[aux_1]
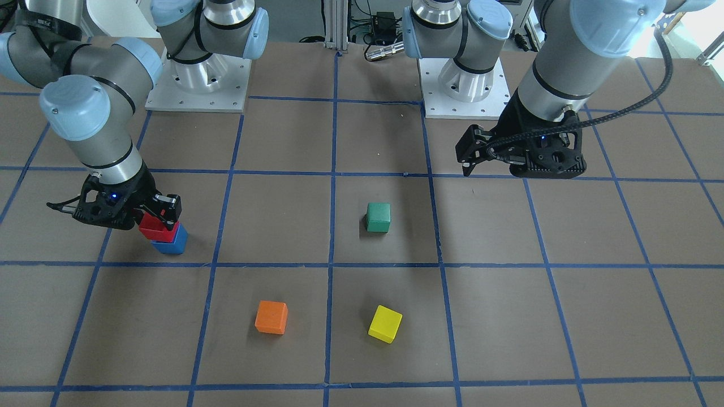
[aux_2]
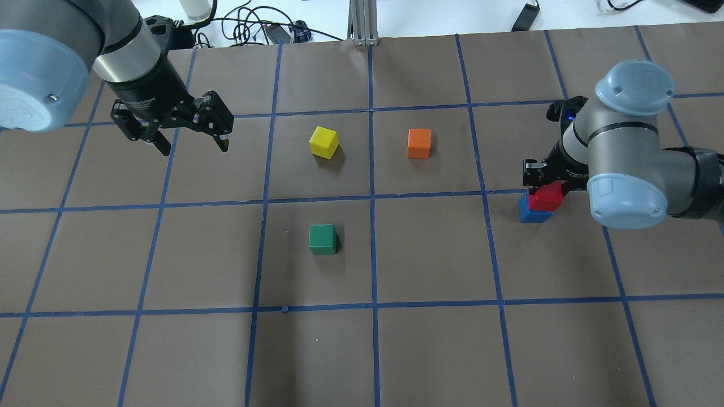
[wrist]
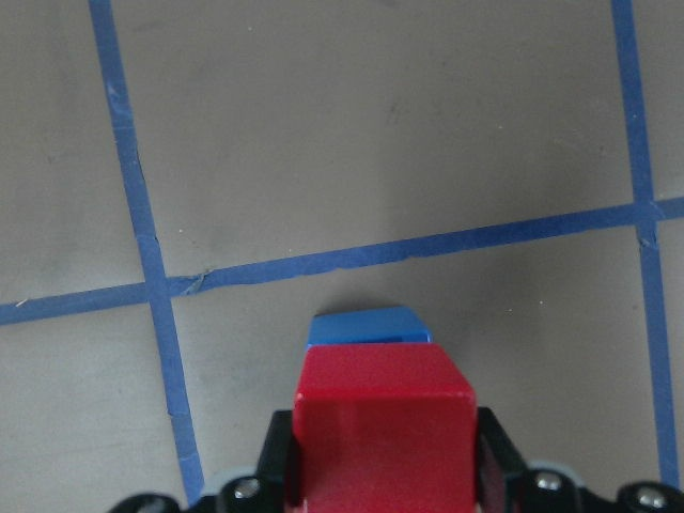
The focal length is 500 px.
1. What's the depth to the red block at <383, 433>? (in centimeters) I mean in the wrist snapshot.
13.3 cm.
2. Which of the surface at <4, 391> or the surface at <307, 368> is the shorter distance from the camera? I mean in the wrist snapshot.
The surface at <307, 368>.
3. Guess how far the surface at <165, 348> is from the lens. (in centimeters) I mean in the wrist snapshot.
23.8 cm.
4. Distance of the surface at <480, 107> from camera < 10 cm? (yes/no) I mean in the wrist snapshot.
No.
